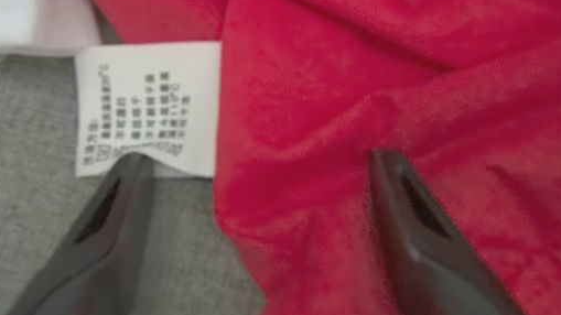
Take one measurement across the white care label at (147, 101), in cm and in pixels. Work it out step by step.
Real size ≈ 2.2 cm
Edges: (147, 44), (147, 156)
Apparent size = 156 − 44 = 112 px
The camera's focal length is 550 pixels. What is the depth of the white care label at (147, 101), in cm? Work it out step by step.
Distance = focal length × real size / apparent size = 550 × 2.2 / 112 = 10.8 cm
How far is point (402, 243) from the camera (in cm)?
8.0
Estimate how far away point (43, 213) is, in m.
0.102
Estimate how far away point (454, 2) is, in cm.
10.3
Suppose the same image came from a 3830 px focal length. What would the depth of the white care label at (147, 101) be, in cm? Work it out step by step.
Distance = focal length × real size / apparent size = 3830 × 2.2 / 112 = 75.2 cm
